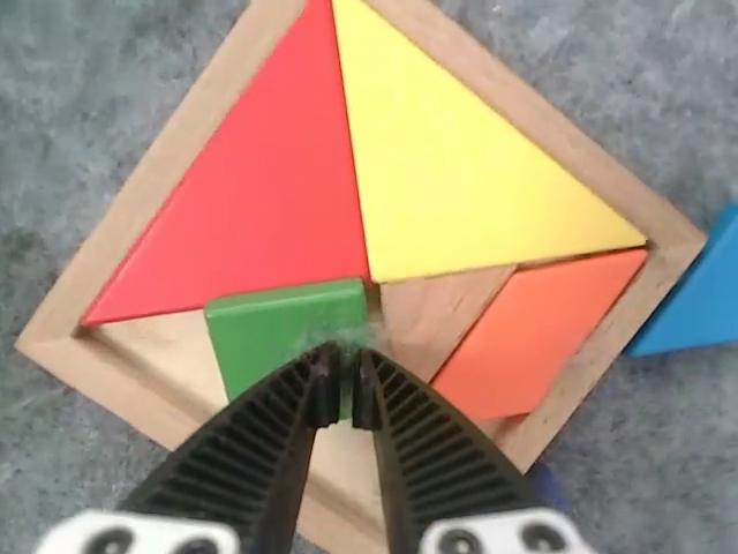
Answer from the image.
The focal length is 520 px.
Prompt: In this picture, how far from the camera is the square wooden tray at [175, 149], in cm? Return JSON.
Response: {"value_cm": 12.2}

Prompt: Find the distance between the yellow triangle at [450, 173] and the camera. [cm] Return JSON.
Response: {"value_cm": 12.7}

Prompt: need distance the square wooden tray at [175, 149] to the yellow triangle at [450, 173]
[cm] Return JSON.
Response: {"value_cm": 6.5}

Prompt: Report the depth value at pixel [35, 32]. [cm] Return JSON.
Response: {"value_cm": 12.7}

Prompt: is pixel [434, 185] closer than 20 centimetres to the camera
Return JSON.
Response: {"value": true}

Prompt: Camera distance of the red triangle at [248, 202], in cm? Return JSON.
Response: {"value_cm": 12.5}

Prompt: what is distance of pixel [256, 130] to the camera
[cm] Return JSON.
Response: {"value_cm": 12.3}

